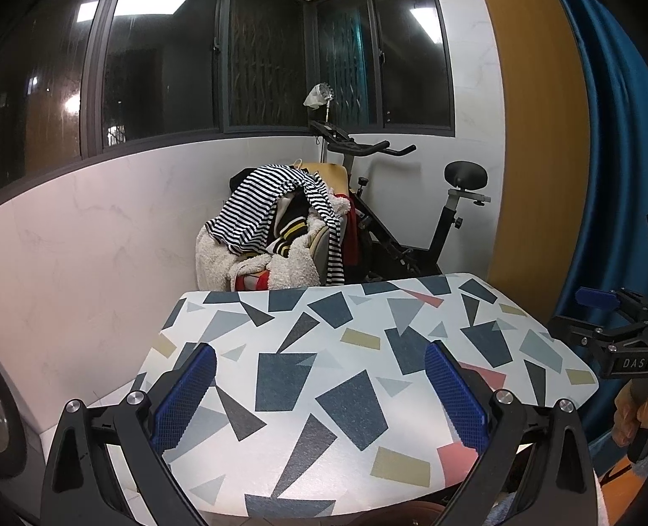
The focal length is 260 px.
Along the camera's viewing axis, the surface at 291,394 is 411 millimeters out.
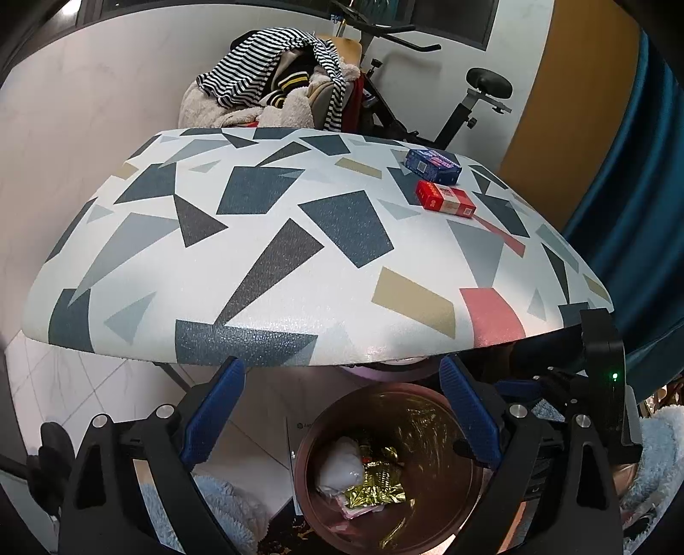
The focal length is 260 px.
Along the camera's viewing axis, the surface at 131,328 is 177 millimeters out.
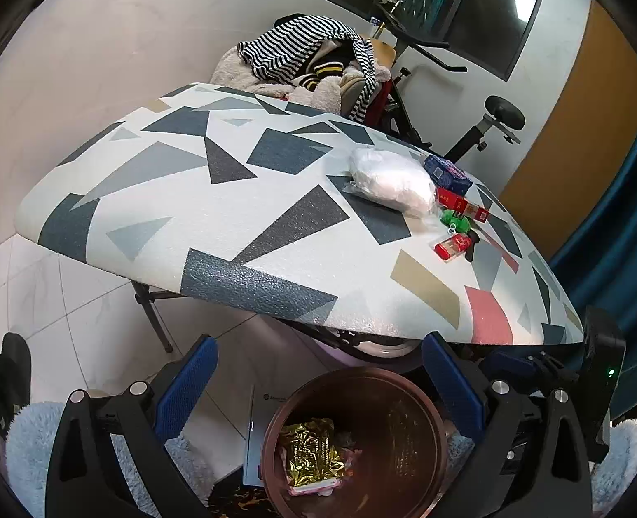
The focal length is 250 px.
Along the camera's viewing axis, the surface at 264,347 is 652 millimeters out.
